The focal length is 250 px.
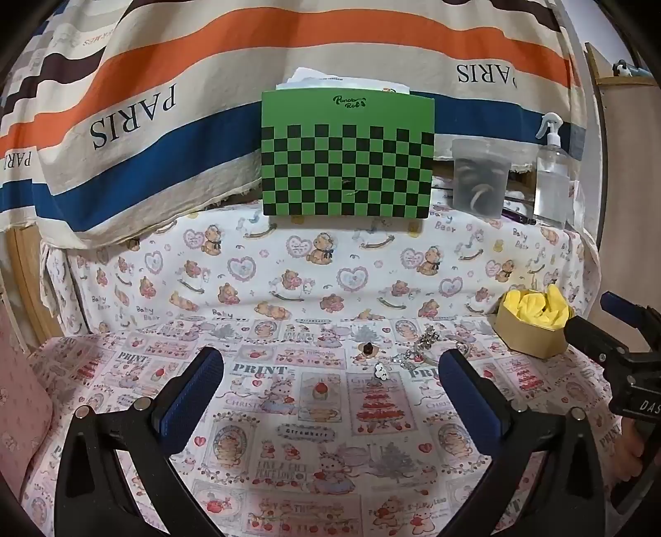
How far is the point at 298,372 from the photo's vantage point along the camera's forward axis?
0.230 metres

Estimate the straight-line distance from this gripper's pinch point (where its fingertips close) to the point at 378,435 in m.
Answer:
0.104

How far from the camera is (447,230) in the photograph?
0.280 metres

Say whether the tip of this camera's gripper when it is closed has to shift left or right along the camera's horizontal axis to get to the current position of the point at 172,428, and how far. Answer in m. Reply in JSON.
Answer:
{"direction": "left", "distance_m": 0.049}

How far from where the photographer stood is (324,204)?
247 mm

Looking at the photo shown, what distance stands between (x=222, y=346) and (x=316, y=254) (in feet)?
0.497

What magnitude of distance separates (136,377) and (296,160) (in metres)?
0.287

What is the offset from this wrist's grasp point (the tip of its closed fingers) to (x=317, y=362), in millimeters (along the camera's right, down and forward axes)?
(-12, 53, 117)

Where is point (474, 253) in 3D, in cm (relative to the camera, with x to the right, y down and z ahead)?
(19.2, -2.9, 29.5)

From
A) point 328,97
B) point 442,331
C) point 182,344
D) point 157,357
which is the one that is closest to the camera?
point 328,97

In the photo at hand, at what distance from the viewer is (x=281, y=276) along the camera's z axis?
296mm

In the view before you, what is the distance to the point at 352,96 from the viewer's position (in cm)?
19.8

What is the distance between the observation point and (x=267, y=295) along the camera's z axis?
306mm

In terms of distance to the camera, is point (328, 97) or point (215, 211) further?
point (215, 211)

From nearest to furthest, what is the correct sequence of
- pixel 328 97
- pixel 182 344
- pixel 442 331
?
1. pixel 328 97
2. pixel 182 344
3. pixel 442 331

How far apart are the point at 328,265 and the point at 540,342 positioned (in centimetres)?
28.0

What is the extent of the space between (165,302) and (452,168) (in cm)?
50.1

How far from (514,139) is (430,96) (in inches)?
6.24

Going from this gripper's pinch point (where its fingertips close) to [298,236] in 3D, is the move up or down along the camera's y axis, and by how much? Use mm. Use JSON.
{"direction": "up", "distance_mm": 79}

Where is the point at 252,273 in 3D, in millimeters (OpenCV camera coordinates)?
(-92, -3, 294)

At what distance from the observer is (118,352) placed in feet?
0.768

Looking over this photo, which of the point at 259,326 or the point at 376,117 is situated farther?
the point at 259,326

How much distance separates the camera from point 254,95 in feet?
0.797

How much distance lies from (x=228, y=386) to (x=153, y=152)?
270 millimetres

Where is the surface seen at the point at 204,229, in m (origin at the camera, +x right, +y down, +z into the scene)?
(-0.150, -0.056, 0.275)

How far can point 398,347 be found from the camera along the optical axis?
274 millimetres
